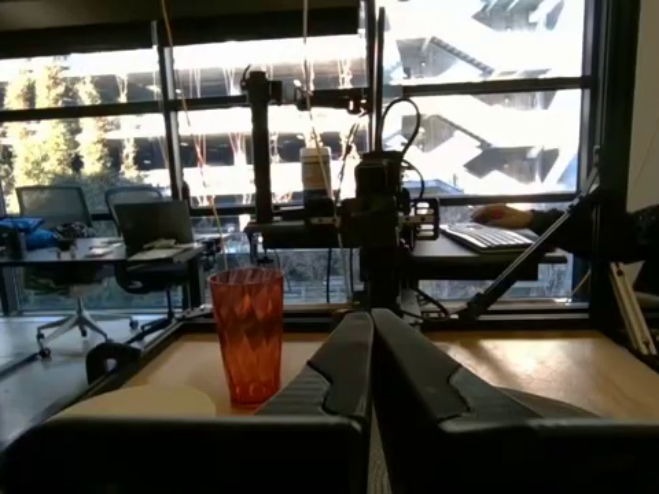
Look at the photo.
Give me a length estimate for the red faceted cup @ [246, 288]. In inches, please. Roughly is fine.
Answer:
6 in, roughly.
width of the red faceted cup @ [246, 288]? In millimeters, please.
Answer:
roughly 74 mm
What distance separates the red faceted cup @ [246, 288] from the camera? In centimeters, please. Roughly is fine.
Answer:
50 cm or so.
